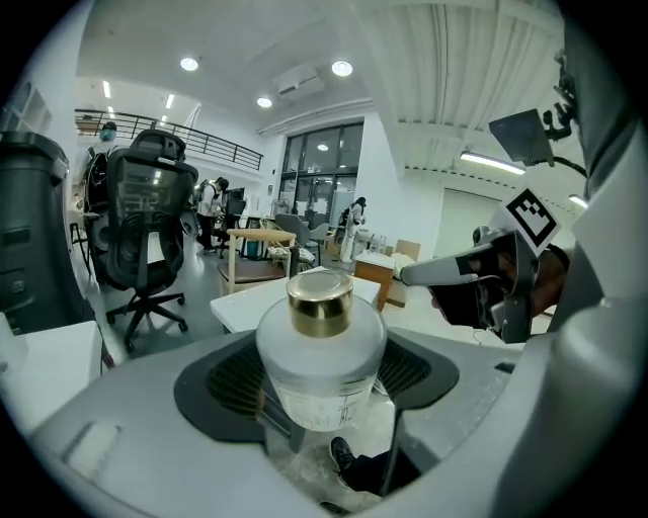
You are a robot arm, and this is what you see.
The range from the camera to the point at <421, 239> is 354 cm.
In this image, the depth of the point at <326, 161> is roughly 479 cm.
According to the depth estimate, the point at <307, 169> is 510 cm from the camera.
